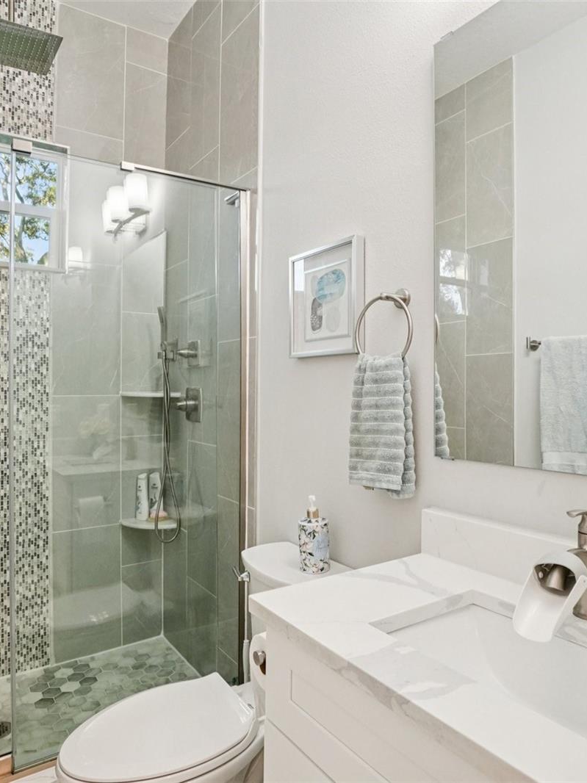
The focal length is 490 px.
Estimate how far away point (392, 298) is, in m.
1.159
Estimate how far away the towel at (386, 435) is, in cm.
118.8
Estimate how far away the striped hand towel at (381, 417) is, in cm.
118.8
